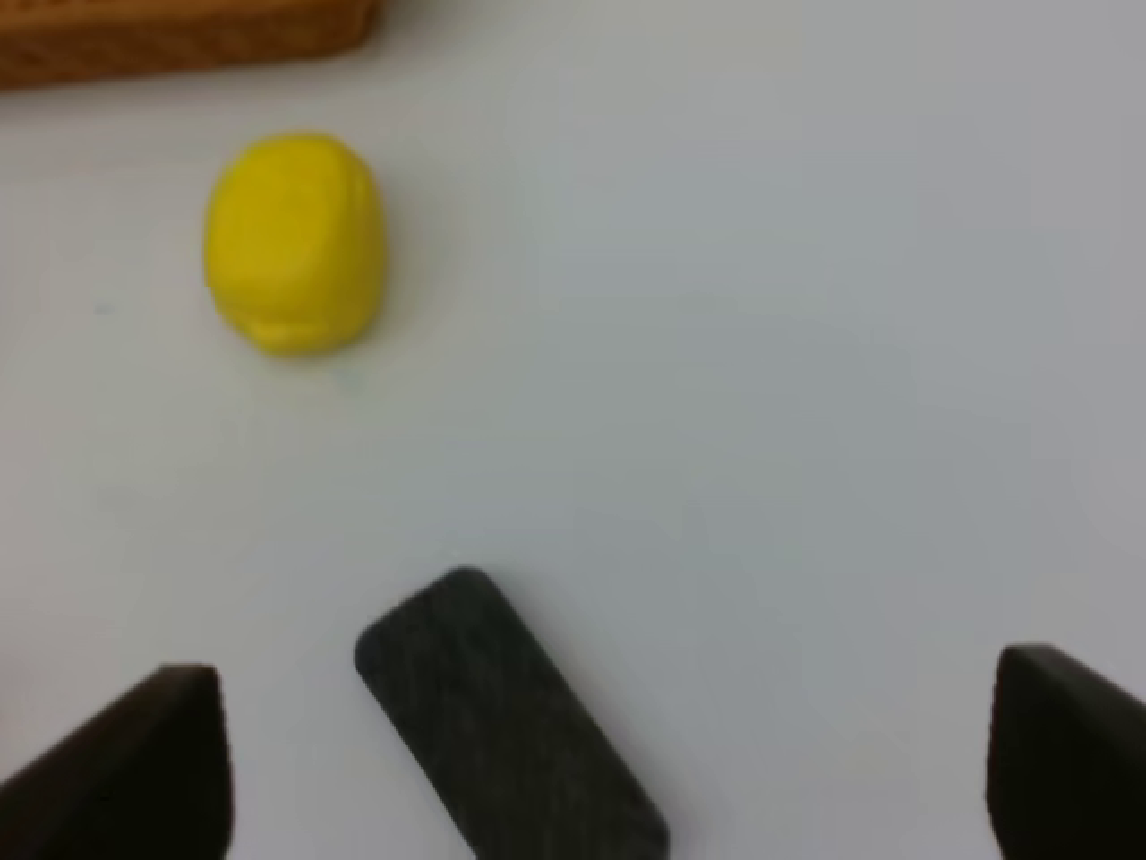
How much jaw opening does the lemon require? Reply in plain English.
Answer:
6.0 cm, roughly.
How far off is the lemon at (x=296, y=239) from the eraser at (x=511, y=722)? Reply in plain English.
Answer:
Straight line: 16.7 cm.
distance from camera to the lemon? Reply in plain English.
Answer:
Maybe 35.0 cm.
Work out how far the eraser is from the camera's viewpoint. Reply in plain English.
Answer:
It's about 32.0 cm away.
